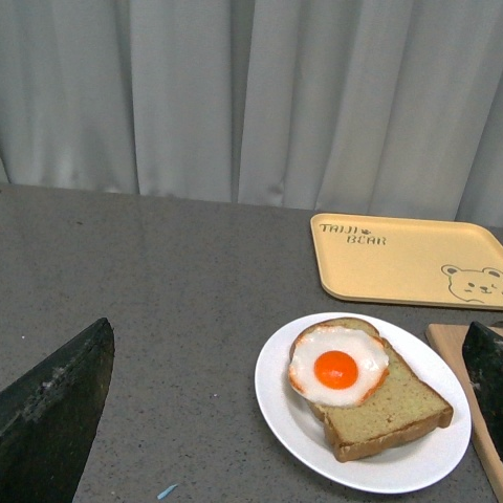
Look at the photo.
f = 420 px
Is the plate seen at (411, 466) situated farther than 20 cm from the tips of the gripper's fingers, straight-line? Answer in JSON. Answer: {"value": true}
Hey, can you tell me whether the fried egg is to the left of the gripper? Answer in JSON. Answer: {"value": false}
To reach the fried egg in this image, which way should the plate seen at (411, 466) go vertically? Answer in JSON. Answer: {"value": "up"}
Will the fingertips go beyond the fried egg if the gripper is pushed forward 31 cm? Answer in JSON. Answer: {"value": true}
